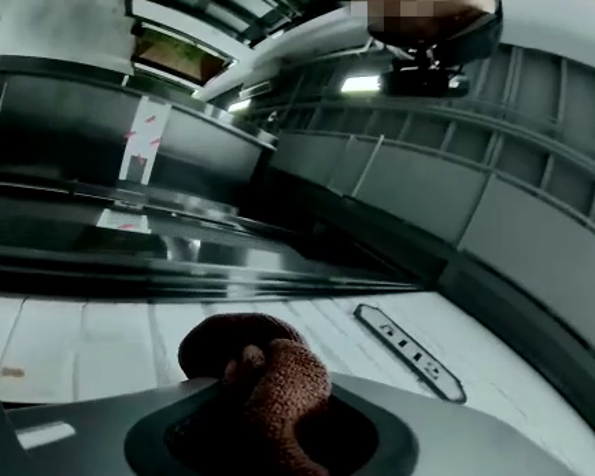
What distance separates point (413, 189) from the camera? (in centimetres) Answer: Point (413, 189) sits about 166.6 centimetres away.
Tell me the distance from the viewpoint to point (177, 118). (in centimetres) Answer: Close to 149.2 centimetres.
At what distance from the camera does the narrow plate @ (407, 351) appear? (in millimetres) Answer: Close to 325 millimetres.
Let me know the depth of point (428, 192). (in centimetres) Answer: That's 157.5 centimetres.
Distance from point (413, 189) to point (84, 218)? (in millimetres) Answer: roughly 2126 millimetres
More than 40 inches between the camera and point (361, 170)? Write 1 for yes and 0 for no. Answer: 1
